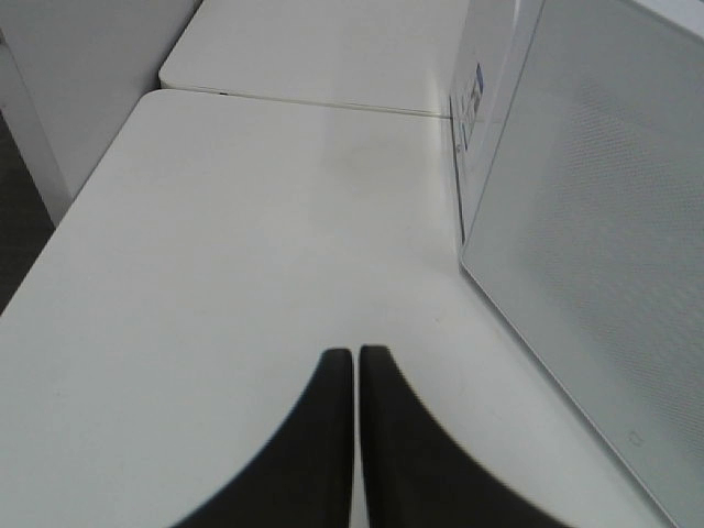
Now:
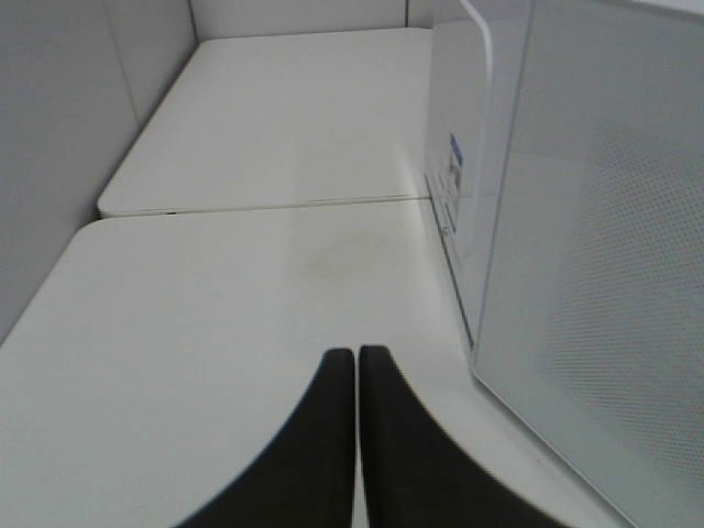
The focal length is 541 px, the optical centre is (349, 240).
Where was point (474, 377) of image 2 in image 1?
[461, 266]
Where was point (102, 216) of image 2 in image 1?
[163, 85]
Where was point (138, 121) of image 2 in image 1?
[195, 0]
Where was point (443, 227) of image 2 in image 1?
[457, 144]
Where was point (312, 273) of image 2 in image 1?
[341, 166]
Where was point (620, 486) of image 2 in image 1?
[549, 351]
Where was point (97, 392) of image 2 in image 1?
[162, 230]
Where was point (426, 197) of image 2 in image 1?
[447, 116]
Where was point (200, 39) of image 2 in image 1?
out of view
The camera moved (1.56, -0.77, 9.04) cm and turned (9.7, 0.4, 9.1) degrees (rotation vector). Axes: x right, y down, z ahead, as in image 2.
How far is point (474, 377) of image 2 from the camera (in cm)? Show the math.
In image 1: (461, 266)
Lens distortion: small
Without the rotation = (461, 266) rotated by (-9.7, -0.4, -9.1) degrees = (469, 341)
Parallax in y = 341 - 377 = -36 px
Pixels from centre = 341 - 240 = 101 px
Depth = (focal length × move down - pixels from centre × move ahead) / parallax = (541 × (-0.77) - 101 × 9.04) / (-36) = (-416.57 - 913.04) / (-36) = -1329.61 / (-36) = 36.9 cm
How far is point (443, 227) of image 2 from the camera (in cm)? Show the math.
In image 1: (457, 144)
Lens distortion: small
Without the rotation = (457, 144) rotated by (-9.7, -0.4, -9.1) degrees = (442, 221)
Parallax in y = 221 - 227 = -6 px, too small to triangulate
Estimated depth ≈ 46.6 cm
